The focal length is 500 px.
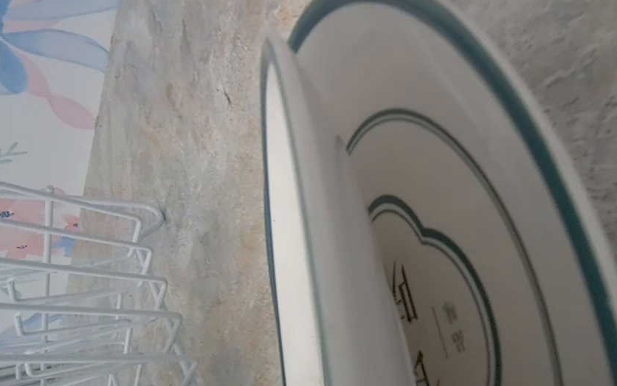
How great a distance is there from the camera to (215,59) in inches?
10.95

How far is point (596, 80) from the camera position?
4.14 inches

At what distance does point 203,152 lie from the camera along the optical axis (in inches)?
11.74

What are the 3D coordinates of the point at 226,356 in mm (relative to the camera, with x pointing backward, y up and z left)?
(-293, -89, 45)

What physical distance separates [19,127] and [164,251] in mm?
242

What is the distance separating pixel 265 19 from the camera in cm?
23.2

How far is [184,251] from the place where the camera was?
335 mm

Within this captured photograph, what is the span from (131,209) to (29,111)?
6.43 inches

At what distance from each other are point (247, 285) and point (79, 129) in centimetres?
35.3

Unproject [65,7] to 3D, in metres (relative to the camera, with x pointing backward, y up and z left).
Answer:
(-0.448, 0.126, 0.174)

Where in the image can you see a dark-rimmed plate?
(517, 331)

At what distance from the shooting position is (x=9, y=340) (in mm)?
851

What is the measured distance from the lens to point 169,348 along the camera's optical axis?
14.47 inches

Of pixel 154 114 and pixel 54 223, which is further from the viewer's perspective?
pixel 54 223

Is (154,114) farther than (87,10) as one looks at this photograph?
No

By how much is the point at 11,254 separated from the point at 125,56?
0.389m

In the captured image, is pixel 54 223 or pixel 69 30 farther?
pixel 54 223

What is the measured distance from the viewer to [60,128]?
0.542 metres
